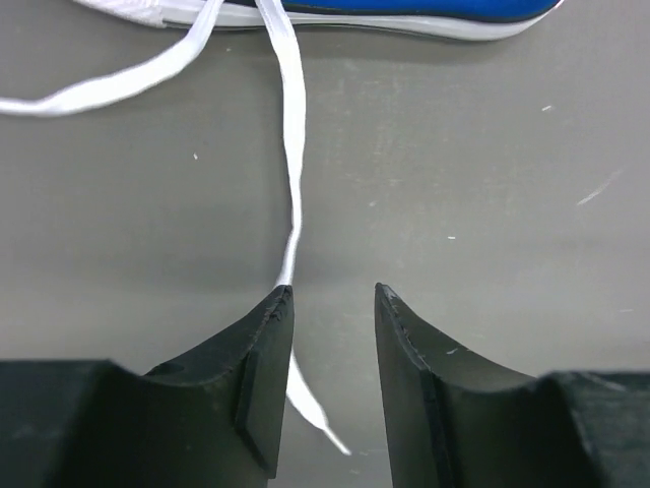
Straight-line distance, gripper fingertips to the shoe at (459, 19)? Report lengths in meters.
0.122 meters
